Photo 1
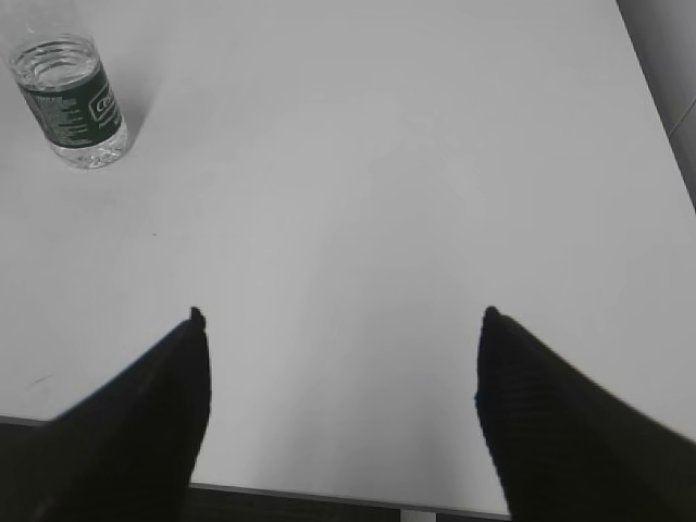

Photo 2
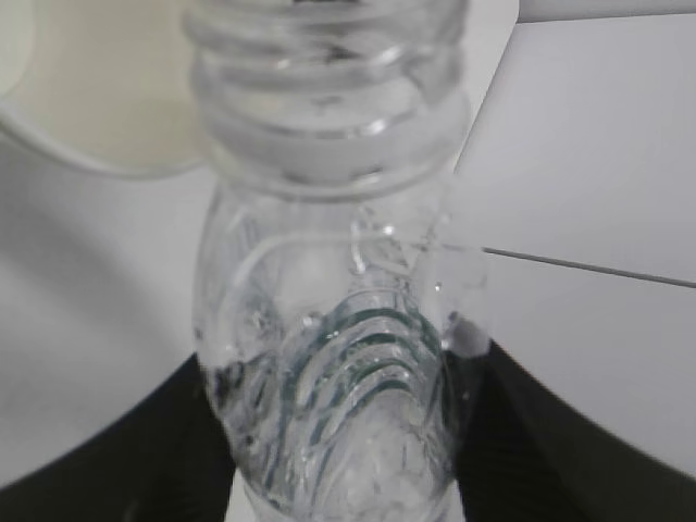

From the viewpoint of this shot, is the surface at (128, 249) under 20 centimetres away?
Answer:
No
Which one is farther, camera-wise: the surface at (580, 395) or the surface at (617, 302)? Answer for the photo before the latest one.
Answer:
The surface at (617, 302)
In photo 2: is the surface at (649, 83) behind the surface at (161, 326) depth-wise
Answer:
Yes
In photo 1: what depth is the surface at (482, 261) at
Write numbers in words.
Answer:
Forty centimetres
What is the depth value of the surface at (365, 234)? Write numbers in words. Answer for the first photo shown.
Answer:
Forty-one centimetres
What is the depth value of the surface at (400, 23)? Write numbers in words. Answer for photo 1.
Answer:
Fifty-seven centimetres
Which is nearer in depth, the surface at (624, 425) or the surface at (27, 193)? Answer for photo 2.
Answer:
The surface at (27, 193)
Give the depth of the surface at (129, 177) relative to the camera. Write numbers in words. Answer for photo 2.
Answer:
Twenty-eight centimetres
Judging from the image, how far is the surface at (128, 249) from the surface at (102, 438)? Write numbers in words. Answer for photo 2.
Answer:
Twenty-three centimetres
